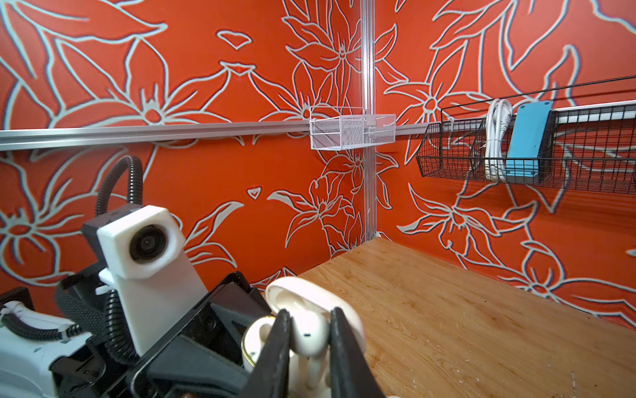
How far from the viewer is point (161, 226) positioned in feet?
0.44

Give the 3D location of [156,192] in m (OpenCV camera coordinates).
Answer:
(-0.345, 0.001, 0.501)

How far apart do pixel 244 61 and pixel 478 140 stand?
0.64 m

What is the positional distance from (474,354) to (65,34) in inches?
35.83

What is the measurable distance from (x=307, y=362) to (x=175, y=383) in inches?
3.01

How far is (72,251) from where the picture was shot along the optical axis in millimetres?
433

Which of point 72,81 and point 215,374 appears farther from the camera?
point 72,81

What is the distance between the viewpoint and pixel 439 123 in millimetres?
633

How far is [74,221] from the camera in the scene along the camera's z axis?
16.95 inches

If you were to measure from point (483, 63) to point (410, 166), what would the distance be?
31.6 cm

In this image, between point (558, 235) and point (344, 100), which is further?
point (344, 100)

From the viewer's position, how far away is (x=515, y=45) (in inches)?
19.97

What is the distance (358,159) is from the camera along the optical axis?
2.864ft

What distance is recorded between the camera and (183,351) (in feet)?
0.40

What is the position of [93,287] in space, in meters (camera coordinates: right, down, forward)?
(-0.168, 0.069, 0.172)

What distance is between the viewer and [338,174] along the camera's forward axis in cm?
82.2

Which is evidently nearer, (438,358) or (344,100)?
(438,358)
